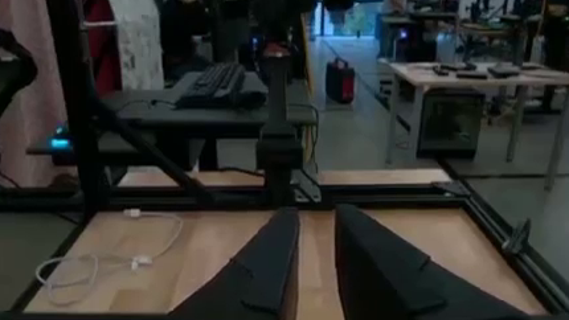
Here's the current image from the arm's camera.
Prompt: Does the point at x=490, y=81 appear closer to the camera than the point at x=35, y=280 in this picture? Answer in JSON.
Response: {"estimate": false}

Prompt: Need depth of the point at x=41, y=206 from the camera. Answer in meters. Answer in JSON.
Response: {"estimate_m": 0.8}

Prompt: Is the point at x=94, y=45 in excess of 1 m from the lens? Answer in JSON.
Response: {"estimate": true}

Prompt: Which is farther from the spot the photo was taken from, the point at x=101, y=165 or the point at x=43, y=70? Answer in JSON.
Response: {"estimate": "point at x=43, y=70"}

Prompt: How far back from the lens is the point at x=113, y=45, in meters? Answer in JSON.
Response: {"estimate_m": 2.1}

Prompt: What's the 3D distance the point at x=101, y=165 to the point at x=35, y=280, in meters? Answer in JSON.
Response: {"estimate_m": 0.2}

